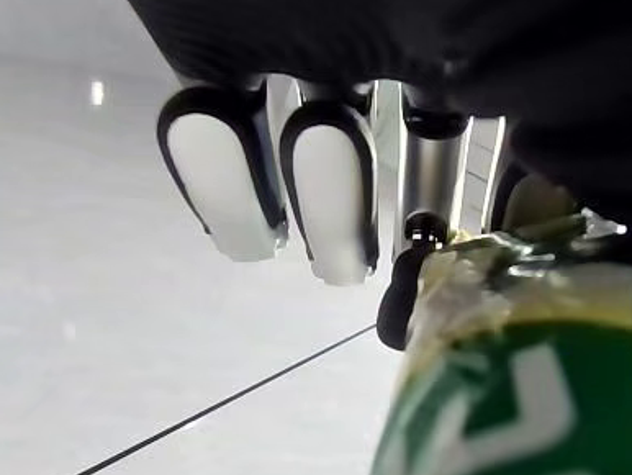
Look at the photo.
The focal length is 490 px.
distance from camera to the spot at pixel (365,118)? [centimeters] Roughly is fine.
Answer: 10 centimeters or so.
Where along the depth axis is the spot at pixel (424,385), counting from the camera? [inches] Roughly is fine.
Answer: 3 inches, roughly.
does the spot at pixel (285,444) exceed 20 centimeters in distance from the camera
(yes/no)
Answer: Yes
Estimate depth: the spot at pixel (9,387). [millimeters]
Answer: Approximately 488 millimeters.
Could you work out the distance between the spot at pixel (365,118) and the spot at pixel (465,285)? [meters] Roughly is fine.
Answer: It's about 0.04 meters.
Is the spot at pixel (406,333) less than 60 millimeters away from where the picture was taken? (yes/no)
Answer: No
